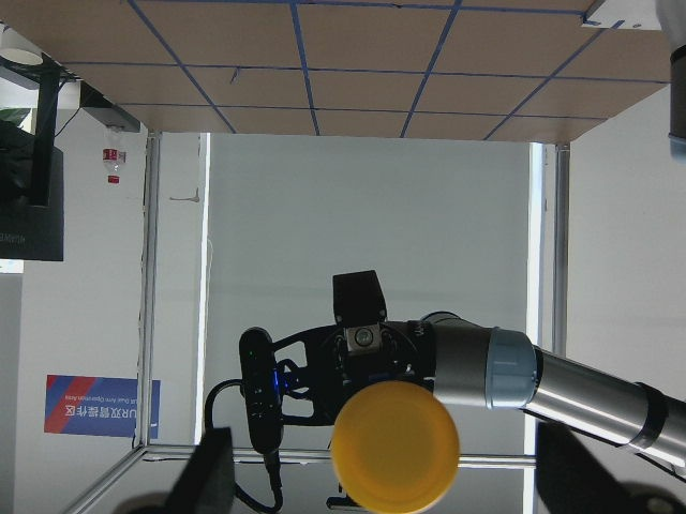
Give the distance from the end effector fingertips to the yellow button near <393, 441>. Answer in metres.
0.012 m
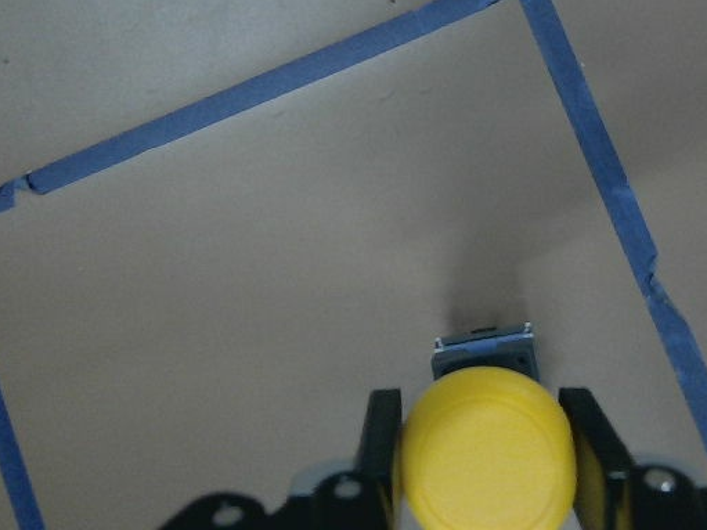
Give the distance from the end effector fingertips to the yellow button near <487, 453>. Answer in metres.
0.015 m
